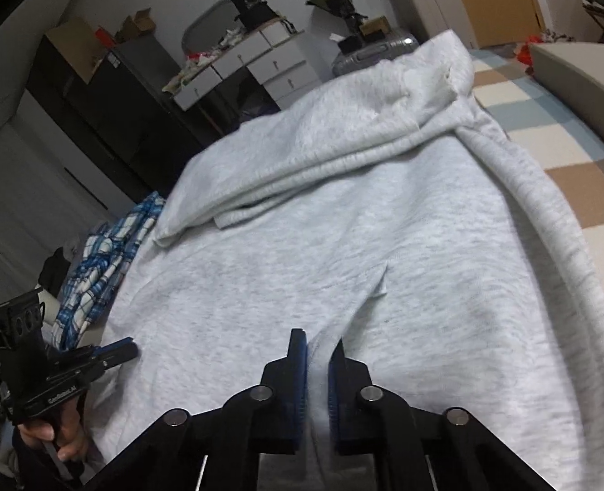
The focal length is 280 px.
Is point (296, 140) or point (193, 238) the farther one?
point (193, 238)

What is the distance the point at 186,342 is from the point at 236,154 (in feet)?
0.93

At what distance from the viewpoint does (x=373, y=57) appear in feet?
3.75

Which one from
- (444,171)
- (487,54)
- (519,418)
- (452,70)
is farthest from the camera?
(487,54)

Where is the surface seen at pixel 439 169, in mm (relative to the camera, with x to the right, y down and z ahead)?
(102, -59, 189)

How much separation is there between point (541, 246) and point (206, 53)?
214.2 cm

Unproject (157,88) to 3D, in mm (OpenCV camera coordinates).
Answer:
(-1087, -1182, 1666)

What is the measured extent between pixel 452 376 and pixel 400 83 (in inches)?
11.13

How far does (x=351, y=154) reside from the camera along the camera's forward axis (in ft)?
0.85

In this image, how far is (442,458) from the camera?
6.0 centimetres

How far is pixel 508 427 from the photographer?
75mm

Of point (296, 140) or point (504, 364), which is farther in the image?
point (296, 140)

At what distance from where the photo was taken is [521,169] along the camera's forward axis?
0.431 feet

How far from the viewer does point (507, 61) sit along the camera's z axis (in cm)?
29.1

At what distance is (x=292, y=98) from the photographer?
5.441 feet

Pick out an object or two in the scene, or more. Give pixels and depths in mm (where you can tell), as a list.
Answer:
- hoodie (353,223): 203 mm
- checked bedsheet (581,177)

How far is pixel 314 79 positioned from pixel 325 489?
6.036 ft

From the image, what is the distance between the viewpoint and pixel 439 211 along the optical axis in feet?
0.53
